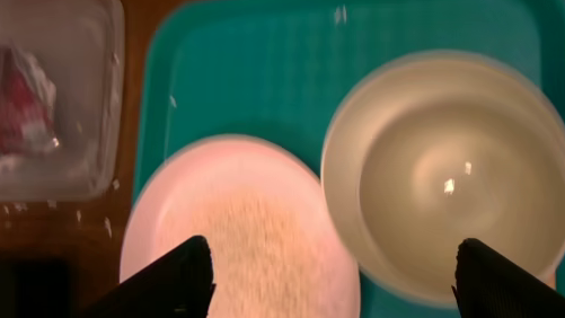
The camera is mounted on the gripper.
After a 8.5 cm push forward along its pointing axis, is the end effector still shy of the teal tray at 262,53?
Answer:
Yes.
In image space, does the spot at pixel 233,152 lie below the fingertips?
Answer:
No.
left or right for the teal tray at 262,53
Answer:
Left.
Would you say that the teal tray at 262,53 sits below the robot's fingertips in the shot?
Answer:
No.
